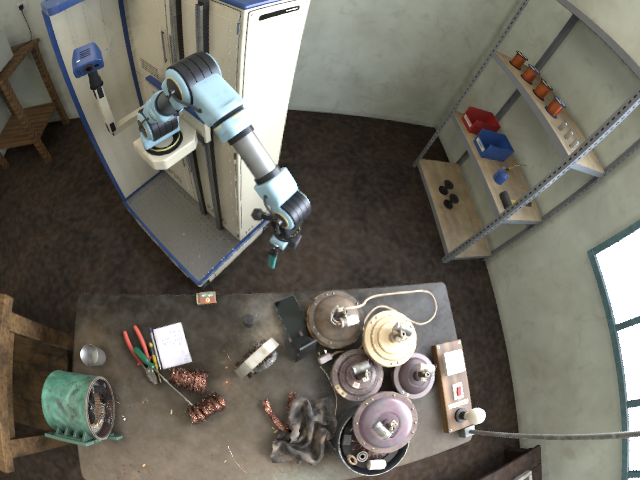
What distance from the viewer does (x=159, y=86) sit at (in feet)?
3.083

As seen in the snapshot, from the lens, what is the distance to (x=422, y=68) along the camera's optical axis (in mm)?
2149

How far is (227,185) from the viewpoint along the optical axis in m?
1.247

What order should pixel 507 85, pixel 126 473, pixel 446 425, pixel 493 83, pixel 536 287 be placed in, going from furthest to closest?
pixel 493 83 → pixel 507 85 → pixel 536 287 → pixel 446 425 → pixel 126 473

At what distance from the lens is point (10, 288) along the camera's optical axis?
4.287ft

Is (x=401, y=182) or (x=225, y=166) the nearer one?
(x=225, y=166)

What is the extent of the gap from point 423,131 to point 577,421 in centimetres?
275.5

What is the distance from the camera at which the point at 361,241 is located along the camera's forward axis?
80.49 inches

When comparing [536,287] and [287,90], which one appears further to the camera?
[536,287]

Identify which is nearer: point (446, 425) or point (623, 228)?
point (446, 425)

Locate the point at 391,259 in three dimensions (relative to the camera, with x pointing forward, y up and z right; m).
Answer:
(2.034, -0.132, 0.485)

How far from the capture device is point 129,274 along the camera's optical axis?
160.0cm

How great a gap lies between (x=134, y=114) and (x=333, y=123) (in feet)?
5.953

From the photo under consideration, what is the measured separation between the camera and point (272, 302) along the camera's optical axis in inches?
38.92

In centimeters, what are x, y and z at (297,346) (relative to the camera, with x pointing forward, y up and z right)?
(88.3, -32.1, -6.8)

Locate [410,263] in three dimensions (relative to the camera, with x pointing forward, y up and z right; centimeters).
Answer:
(205.4, -16.3, 62.7)

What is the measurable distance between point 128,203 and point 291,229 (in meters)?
1.481

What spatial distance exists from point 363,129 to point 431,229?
1.055m

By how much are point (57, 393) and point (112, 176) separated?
1.234m

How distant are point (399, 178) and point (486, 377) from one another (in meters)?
1.670

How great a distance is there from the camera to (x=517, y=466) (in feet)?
4.095

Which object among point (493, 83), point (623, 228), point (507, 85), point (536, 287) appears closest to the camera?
point (623, 228)

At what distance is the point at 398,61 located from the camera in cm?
208.4
